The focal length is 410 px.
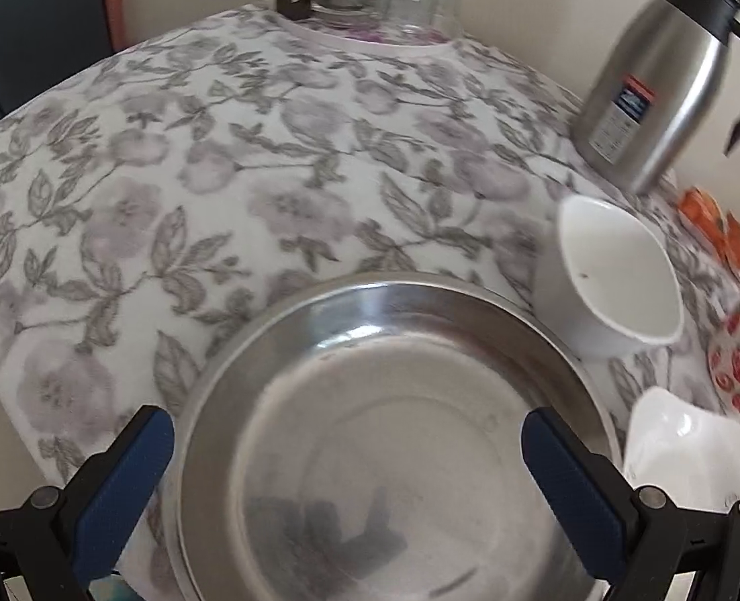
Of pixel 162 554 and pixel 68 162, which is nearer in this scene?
pixel 162 554

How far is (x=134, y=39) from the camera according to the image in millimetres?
1051

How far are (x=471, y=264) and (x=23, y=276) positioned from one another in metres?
0.324

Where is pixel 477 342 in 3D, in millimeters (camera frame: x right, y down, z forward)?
(66, 26, 245)

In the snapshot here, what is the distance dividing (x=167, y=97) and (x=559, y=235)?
0.361 metres

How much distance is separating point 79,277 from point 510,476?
0.979 ft

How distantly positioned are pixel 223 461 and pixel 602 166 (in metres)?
0.450

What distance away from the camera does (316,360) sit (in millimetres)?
230

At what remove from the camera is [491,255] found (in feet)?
0.969

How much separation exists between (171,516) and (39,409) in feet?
0.382

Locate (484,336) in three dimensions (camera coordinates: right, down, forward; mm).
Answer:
(69, 22, 242)

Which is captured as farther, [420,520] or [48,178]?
[48,178]

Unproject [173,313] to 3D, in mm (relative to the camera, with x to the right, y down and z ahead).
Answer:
(-117, 8, 227)

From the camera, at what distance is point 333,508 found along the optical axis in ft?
0.627

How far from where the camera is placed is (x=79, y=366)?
197 mm

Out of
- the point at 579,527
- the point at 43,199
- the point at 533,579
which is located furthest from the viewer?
the point at 43,199

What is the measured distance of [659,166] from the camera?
1.176 ft

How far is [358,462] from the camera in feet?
0.677

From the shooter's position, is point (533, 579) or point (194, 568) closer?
point (194, 568)

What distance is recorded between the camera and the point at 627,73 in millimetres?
309

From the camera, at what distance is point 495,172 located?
1.061 feet

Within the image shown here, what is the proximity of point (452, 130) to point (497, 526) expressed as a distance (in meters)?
0.338

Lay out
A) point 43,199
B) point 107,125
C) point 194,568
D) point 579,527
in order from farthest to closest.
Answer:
point 107,125 → point 43,199 → point 194,568 → point 579,527
